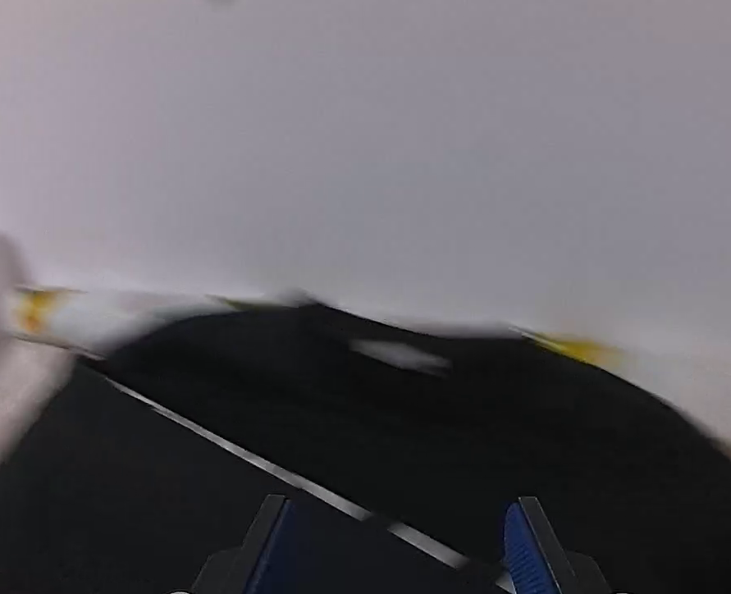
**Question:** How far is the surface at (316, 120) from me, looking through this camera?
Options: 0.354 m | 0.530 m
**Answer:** 0.354 m

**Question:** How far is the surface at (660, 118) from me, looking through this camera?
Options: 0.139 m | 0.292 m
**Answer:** 0.292 m

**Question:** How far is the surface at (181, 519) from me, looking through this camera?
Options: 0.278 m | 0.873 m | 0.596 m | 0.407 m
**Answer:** 0.278 m

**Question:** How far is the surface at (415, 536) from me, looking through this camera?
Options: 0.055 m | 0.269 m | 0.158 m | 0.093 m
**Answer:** 0.269 m

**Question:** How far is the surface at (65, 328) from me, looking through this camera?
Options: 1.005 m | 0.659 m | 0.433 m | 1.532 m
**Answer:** 0.433 m

